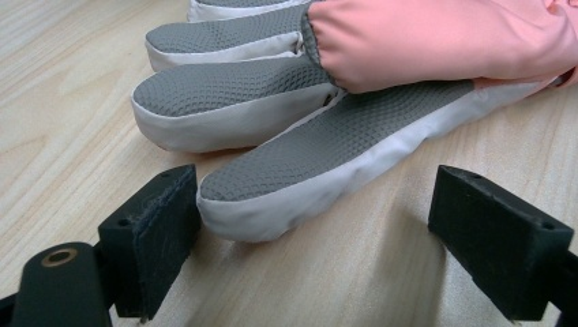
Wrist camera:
How much more remote from the camera is the surface at (26, 41) than the palm-up glove @ (293, 164)? A rough figure will do.
Roughly 6 cm
Depth reading at the surface at (357, 282)? A rough figure will do.
Roughly 9 cm
Along the optical axis, what's the offset from the surface at (488, 51) to the surface at (102, 85)? A rough figure will do.
Roughly 4 cm
Estimate the distance between the camera and the surface at (337, 115). A rough figure will do.
Roughly 10 cm
Based on this photo, what's the distance between the surface at (232, 297) and the surface at (488, 51)? A rough figure will do.
Roughly 11 cm
From where this photo was taken, how far away is the surface at (232, 297)? A rough figure will do.
Roughly 9 cm
How far off is the surface at (74, 213) from whoever took this picture? A rough figure will do.
Roughly 10 cm
What is the true 3D distance from the surface at (26, 41) to the palm-up glove @ (293, 164)? A rough figure will do.
Roughly 16 cm
